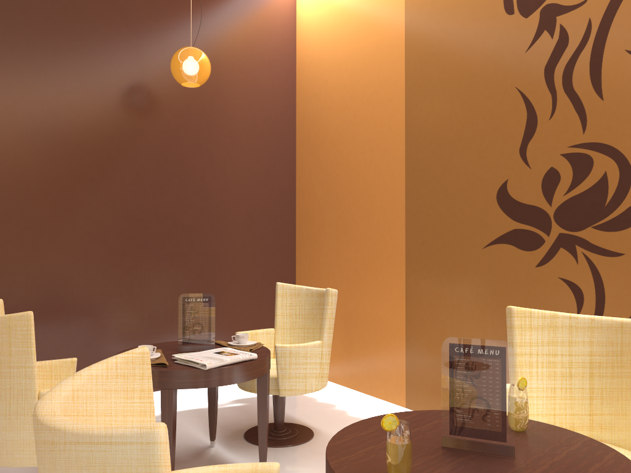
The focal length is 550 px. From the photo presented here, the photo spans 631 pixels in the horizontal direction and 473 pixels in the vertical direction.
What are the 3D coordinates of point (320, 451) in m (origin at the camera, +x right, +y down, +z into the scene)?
(0.03, 1.35, 3.43)

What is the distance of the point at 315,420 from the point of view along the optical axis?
13.2 feet

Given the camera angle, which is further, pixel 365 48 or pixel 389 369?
pixel 365 48

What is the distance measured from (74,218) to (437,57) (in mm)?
2887

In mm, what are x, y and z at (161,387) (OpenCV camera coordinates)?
(-758, 745, 2693)

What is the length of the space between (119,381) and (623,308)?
2451 mm

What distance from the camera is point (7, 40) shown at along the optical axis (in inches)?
150

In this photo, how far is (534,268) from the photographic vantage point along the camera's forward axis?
3153mm

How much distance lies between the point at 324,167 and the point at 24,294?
2590 millimetres

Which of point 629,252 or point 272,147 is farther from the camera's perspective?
point 272,147

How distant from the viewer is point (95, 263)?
165 inches

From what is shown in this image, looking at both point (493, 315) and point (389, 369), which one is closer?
point (493, 315)

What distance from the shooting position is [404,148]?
4059 mm

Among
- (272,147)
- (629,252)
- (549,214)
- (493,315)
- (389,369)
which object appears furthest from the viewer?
(272,147)

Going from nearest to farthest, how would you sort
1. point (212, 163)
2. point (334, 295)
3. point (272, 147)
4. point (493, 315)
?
point (493, 315), point (334, 295), point (212, 163), point (272, 147)

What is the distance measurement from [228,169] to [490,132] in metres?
2.38

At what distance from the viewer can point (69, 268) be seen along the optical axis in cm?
407

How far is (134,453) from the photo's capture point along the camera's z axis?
0.81m

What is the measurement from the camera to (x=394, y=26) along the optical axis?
4167 millimetres

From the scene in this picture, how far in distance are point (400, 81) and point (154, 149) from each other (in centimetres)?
205

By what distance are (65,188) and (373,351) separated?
8.71 feet

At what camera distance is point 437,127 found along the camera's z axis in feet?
12.4

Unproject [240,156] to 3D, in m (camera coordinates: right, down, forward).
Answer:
(-0.69, -0.72, 4.96)
